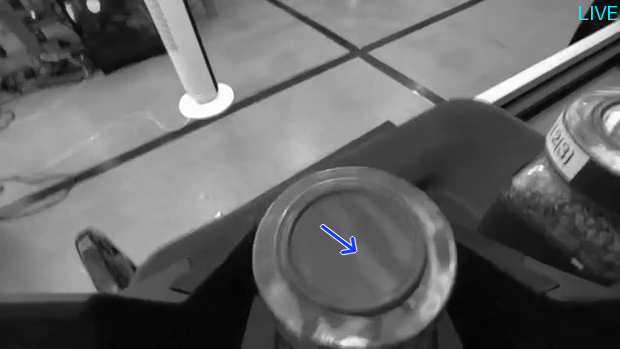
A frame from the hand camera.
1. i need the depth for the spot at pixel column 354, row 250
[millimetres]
Roughly 75 mm from the viewpoint.
